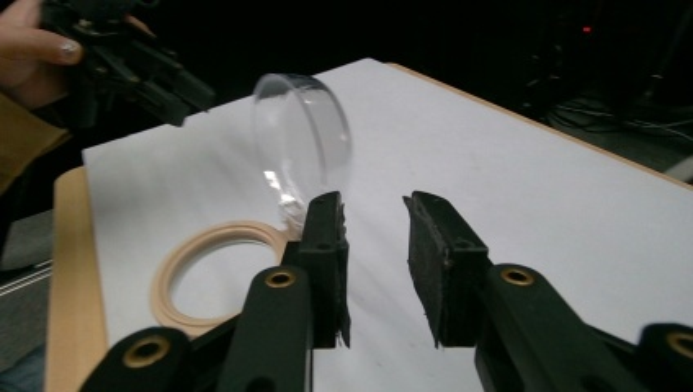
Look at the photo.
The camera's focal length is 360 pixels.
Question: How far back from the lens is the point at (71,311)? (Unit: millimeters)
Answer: 291 mm

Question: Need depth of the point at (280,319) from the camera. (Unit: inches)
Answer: 2.3 in

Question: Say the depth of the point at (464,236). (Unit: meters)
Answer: 0.077 m

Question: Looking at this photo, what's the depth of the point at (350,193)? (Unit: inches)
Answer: 14.9 in

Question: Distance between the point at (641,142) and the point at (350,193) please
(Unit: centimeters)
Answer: 152.6 cm

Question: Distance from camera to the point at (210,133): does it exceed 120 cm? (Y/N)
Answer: N

